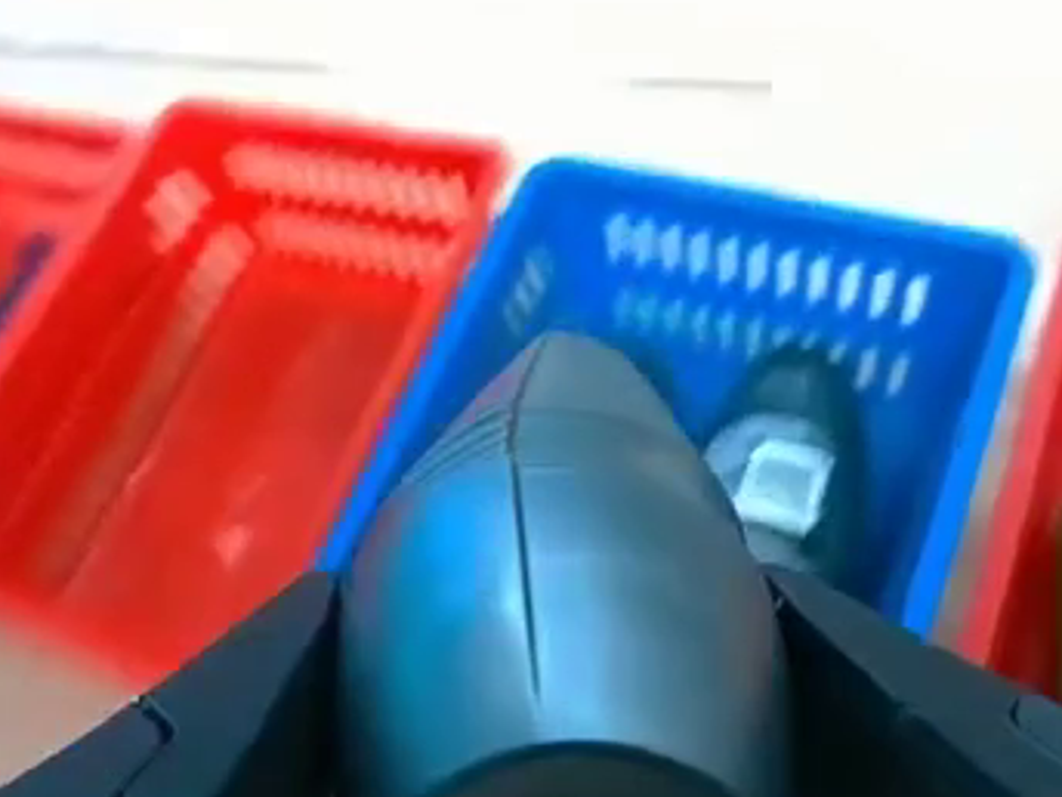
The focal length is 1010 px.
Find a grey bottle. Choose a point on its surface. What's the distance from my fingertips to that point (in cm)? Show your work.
Where the fingertips would meet: pixel (566, 629), depth ~ 10.9 cm
Grey bottle: pixel (551, 573), depth ~ 8.2 cm
Ahead = object depth - fingertip depth = 8.2 - 10.9 = -2.7 cm
Right of the fingertips ~ -0.4 cm
Down from the fingertips ~ -0.9 cm
Distance = sqrt(ahead**2 + right**2 + down**2) = sqrt((-2.7)**2 + (-0.4)**2 + (-0.9)**2) = 2.9 cm
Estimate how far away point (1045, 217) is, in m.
0.262
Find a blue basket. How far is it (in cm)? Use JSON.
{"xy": [893, 322], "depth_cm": 22.8}
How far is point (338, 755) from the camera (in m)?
0.088
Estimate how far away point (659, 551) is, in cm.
8.6
